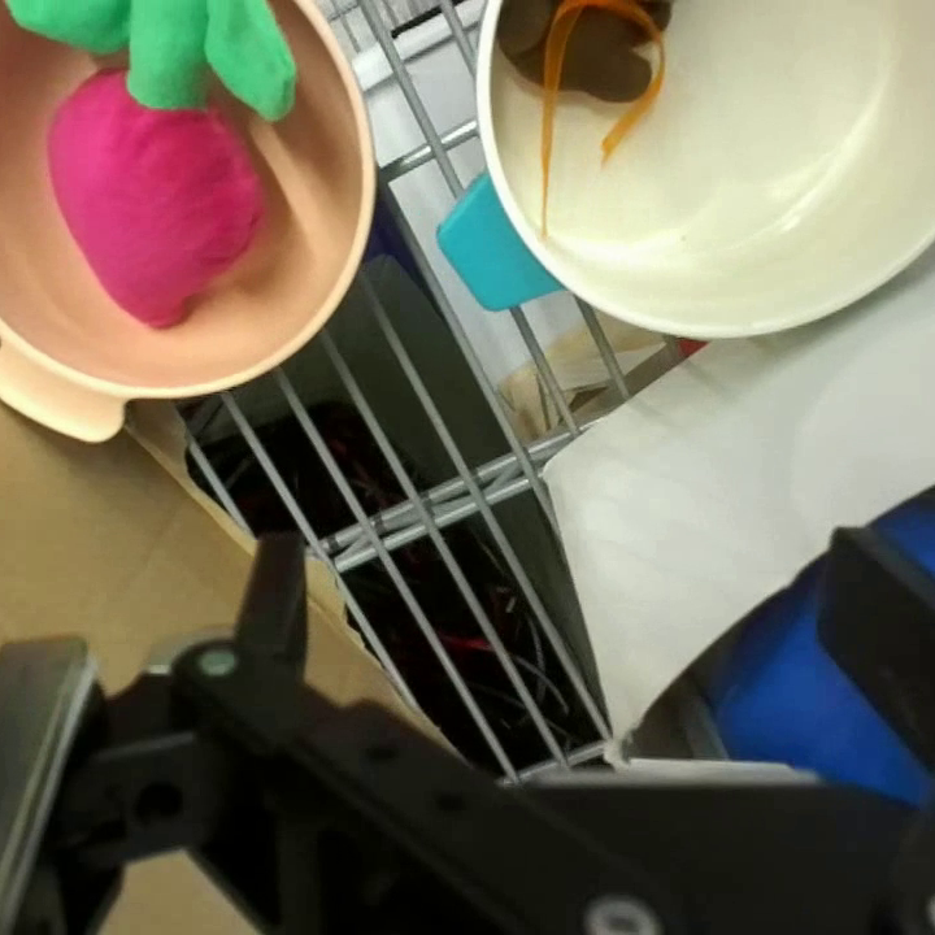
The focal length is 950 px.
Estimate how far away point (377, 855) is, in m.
0.08
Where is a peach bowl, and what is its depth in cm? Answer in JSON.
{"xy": [79, 361], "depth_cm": 26.6}
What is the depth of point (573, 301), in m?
0.30
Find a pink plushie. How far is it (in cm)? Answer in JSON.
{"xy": [148, 166], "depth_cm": 23.6}
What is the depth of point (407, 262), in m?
0.30
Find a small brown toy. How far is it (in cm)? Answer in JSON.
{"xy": [604, 69], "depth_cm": 25.3}
